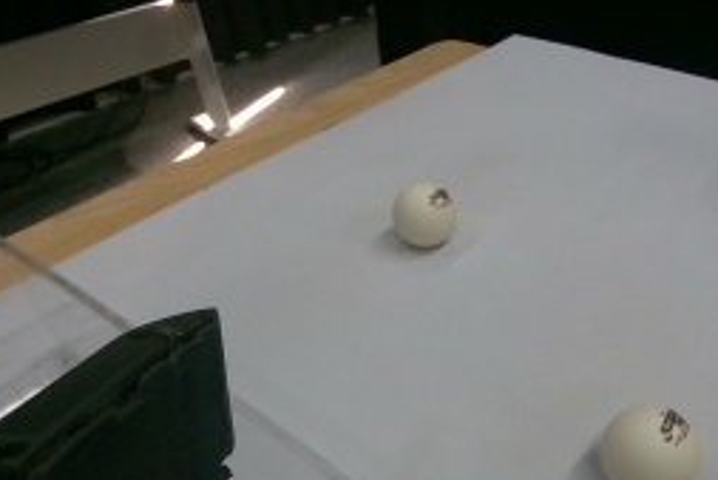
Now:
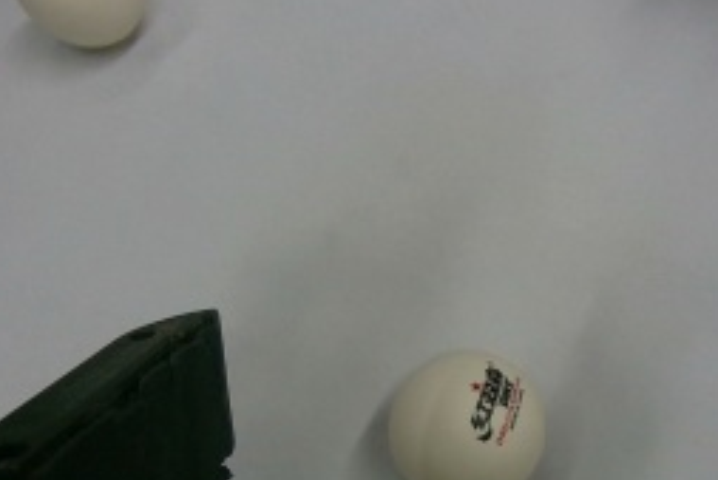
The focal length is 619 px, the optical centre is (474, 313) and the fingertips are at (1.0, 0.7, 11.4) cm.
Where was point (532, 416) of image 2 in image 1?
[696, 440]
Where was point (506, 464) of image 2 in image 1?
[680, 462]
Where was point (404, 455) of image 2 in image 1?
[611, 460]
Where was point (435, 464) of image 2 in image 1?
[634, 463]
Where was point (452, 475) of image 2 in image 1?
[645, 465]
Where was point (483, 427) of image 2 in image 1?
[668, 433]
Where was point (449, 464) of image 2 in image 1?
[644, 460]
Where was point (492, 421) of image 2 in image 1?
[673, 431]
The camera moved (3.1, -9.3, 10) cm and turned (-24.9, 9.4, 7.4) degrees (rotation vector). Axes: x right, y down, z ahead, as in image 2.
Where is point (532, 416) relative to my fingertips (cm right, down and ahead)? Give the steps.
In image 1: (696, 440)
Lens distortion: small
Without the rotation = (696, 440) rotated by (24.9, -9.4, -7.4) degrees = (585, 144)
Disparity in y = 144 - 416 = -272 px
Pixels from centre = 144 - 313 = -169 px
Depth = (focal length × move down - pixels from centre × move ahead) / disparity = (619 × (-9.3) - (-169) × 10) / (-272) = (-5756.7 - (-1690)) / (-272) = -4066.7 / (-272) = 15.0 cm
Right of the camera = (x - centre x) × depth / focal length = (532 - 474) × 15.0 / 619 = 1.4 cm
Down from the camera = (y - centre y) × depth / focal length = (416 - 313) × 15.0 / 619 = 2.5 cm
From the fingertips = (right, down, depth) - fingertips = (1.4, 2.5, 15.0) - (1.0, 0.7, 11.4) = (0.4, 1.8, 3.6) cm
Between the fingers? no
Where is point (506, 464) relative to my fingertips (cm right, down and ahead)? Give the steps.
In image 1: (680, 462)
Lens distortion: small
Without the rotation = (680, 462) rotated by (24.9, -9.4, -7.4) degrees = (570, 168)
Disparity in y = 168 - 464 = -296 px
Pixels from centre = 168 - 313 = -145 px
Depth = (focal length × move down - pixels from centre × move ahead) / disparity = (619 × (-9.3) - (-145) × 10) / (-296) = (-5756.7 - (-1450)) / (-296) = -4306.7 / (-296) = 14.5 cm
Right of the camera = (x - centre x) × depth / focal length = (506 - 474) × 14.5 / 619 = 0.7 cm
Down from the camera = (y - centre y) × depth / focal length = (464 - 313) × 14.5 / 619 = 3.5 cm
From the fingertips = (right, down, depth) - fingertips = (0.7, 3.5, 14.5) - (1.0, 0.7, 11.4) = (-0.3, 2.8, 3.1) cm
Between the fingers? no
